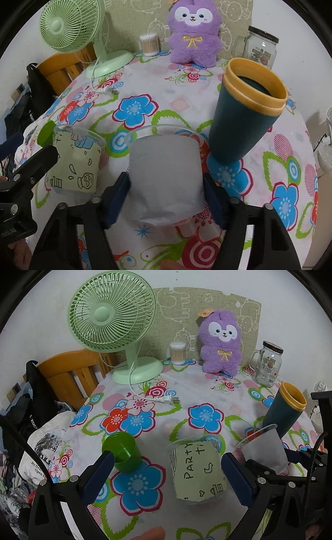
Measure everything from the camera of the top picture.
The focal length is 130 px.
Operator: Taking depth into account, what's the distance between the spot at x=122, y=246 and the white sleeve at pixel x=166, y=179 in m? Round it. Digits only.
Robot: 0.11
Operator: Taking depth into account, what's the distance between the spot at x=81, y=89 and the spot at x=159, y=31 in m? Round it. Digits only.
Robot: 0.30
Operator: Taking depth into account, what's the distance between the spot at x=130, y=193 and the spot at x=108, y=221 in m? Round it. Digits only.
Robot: 0.04
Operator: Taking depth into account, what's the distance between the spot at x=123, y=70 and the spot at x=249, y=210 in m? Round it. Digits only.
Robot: 0.38
